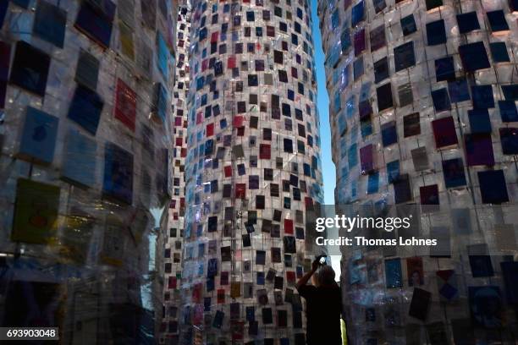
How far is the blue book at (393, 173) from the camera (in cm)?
657.0
